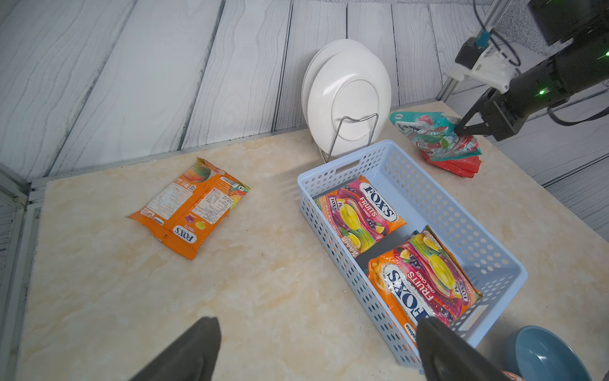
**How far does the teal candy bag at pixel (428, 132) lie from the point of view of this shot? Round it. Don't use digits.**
Forty-four centimetres.

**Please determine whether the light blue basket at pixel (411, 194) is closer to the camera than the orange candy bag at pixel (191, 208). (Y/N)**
N.

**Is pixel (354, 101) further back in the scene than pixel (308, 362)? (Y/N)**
Y.

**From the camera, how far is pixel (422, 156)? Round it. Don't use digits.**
Fifty-nine centimetres.

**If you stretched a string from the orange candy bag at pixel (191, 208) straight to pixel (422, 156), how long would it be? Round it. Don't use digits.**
Fifty-seven centimetres.

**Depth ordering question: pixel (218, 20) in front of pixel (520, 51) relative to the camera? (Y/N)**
Y.

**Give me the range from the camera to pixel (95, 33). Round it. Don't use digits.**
Thirty-one centimetres.

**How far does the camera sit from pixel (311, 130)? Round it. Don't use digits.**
Forty-three centimetres.

